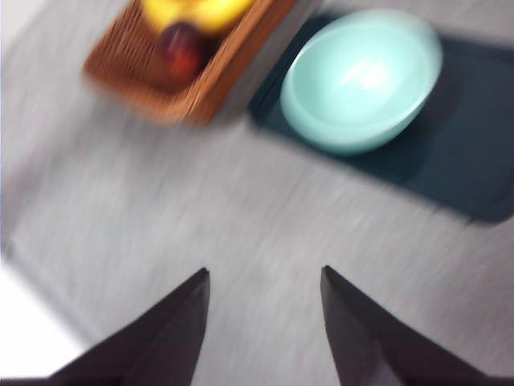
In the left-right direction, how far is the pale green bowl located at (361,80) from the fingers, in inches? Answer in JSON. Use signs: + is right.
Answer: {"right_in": 3.8}
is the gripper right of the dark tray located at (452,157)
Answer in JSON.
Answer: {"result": false}
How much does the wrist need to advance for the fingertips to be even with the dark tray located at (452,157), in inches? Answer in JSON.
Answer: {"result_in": 7.4}
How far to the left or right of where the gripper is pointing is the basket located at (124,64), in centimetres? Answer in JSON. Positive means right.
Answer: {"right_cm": -17.6}
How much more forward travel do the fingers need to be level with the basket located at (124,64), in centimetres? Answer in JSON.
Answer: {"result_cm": 38.3}
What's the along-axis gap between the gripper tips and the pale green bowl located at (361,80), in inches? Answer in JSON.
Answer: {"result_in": 10.6}
